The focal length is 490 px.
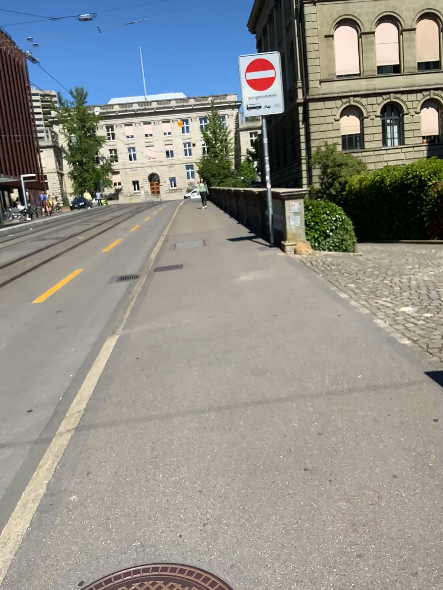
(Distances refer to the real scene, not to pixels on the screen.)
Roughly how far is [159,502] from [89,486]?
406 mm

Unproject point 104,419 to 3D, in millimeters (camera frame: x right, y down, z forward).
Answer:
(-738, 787, 3080)

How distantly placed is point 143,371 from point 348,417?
5.49 feet

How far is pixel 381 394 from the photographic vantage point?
304 cm

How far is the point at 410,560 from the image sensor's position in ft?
5.73

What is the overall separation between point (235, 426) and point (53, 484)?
3.28ft

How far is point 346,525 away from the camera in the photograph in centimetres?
194

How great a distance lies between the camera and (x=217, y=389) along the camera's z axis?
10.9ft

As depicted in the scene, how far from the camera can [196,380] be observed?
353 cm

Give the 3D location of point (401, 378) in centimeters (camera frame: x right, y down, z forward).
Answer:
(117, 55, 323)

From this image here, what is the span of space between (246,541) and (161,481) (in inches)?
23.5

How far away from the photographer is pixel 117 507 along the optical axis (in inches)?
87.8

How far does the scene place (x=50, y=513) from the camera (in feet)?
7.38

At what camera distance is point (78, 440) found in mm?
2867

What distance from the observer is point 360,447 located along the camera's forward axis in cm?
246

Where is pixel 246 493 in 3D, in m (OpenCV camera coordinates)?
(0.11, 0.90, 2.21)
